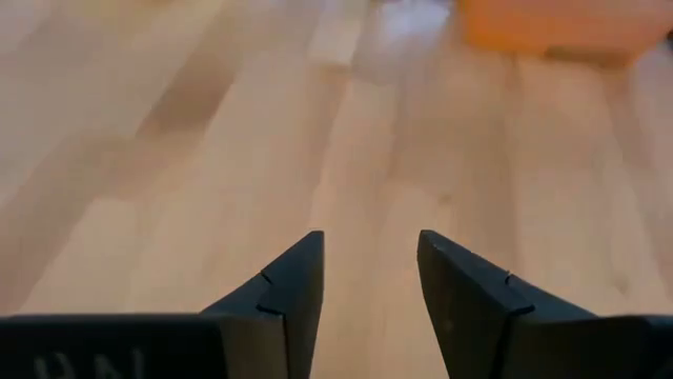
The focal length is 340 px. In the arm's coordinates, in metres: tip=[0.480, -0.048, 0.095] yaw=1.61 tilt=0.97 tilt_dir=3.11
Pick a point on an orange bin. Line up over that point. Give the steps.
Orange bin: pixel (602, 32)
Spot straight below the gripper: (339, 329)
Gap right in the picture: about 0.228 m
Gap up in the picture: about 0.243 m
Picture right, in the arm's axes = (cos(yaw), sin(yaw)) = (cos(1.61), sin(1.61)) = (-0.039, 0.999)
Picture up, in the arm's axes = (-sin(yaw), cos(yaw)) = (-0.999, -0.039)
Move = gap right * picture right + gap up * picture up = 0.228 * (-0.039, 0.999) + 0.243 * (-0.999, -0.039) = (-0.252, 0.218) m
New position = tip + move = (0.480, -0.048) + (-0.252, 0.218) = (0.228, 0.170) m
Length of the move = sqrt((-0.252)^2 + 0.218^2) = 0.333 m
Already lined up (within 0.02 m)? 0.333 >= 0.02, so no
